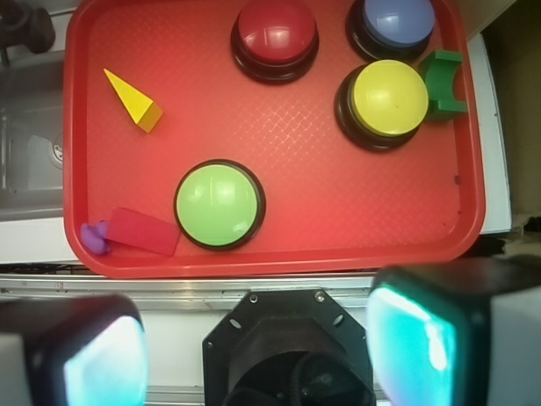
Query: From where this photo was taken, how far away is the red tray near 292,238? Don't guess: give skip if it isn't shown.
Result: 28.8 cm, roughly.
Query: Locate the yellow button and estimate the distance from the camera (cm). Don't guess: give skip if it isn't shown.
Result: 389,99, 26.6 cm
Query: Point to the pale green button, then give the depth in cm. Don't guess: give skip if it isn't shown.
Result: 218,204, 25.6 cm
